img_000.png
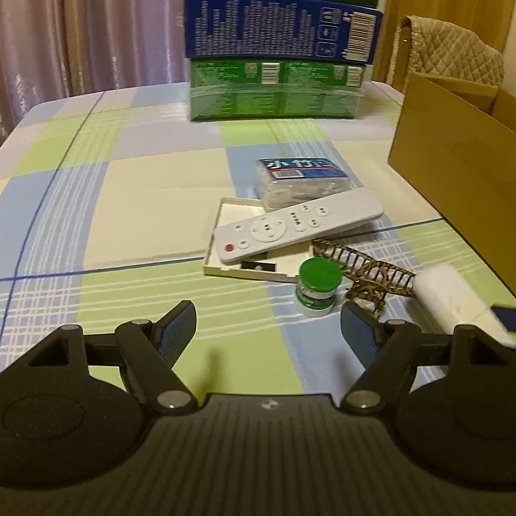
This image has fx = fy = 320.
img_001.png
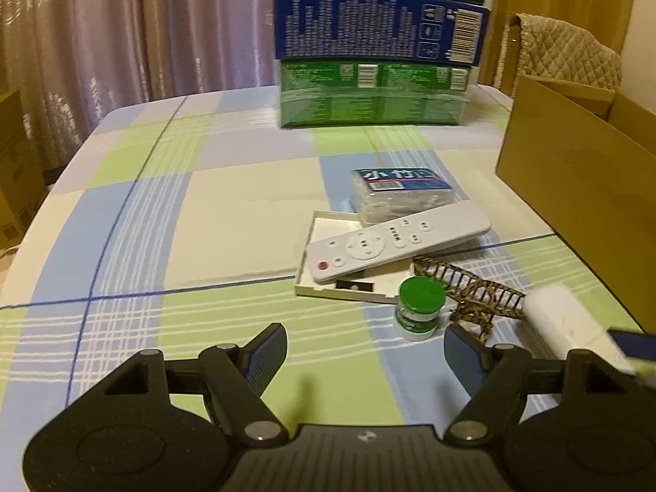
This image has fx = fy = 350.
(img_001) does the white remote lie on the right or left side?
Right
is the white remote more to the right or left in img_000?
Right
